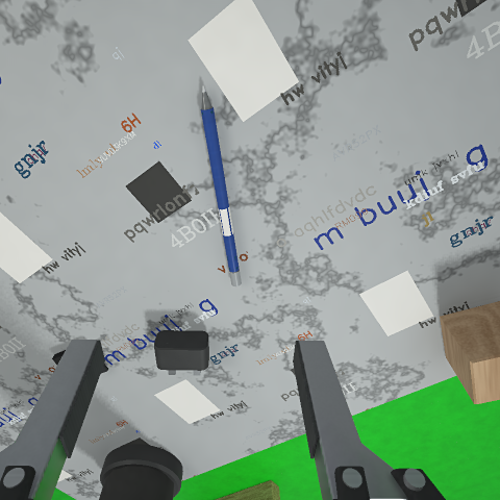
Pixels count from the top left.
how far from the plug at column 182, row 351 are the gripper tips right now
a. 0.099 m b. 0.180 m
b

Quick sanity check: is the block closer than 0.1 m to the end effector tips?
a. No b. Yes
a

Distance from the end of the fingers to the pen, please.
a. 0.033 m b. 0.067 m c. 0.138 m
c

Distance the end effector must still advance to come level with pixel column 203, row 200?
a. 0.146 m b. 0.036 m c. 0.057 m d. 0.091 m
a

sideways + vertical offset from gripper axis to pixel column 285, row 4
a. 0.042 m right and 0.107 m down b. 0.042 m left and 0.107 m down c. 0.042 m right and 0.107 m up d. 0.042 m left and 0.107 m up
c

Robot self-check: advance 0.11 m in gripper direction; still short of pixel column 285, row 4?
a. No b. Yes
b

